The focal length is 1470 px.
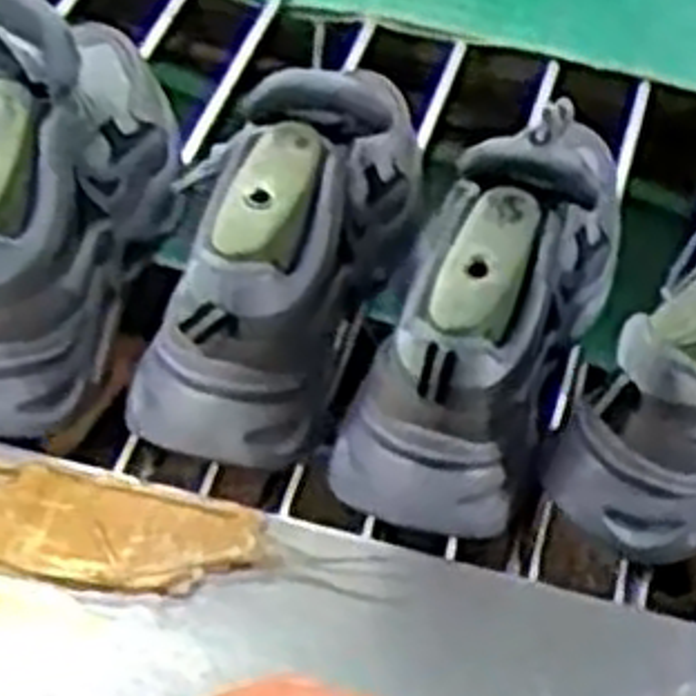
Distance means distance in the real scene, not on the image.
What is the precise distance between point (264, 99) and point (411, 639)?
0.291 m

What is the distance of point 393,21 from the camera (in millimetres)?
1058

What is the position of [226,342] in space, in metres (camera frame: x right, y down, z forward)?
(-0.061, -0.002, 0.748)

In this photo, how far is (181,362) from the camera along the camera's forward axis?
766 millimetres

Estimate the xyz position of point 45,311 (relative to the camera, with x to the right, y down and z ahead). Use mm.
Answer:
(-157, -18, 783)

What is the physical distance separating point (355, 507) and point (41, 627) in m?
0.182

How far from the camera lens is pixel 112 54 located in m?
0.902

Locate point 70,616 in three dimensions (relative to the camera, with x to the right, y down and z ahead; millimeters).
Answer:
(-133, 129, 704)

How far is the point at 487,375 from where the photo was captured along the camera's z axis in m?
0.725

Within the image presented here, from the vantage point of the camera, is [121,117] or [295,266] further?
[121,117]

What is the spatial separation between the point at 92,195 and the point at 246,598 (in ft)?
0.831

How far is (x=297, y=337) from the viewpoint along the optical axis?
2.546 ft

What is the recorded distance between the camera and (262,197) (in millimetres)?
749

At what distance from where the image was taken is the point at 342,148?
810mm

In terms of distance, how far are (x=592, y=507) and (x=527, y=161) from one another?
0.184 m

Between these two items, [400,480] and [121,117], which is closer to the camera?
[400,480]

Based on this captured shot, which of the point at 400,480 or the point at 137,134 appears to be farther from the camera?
the point at 137,134

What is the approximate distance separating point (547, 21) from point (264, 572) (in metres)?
0.500

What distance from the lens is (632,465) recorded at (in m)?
0.753

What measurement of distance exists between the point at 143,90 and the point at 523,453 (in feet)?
1.047

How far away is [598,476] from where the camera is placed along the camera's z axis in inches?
30.16
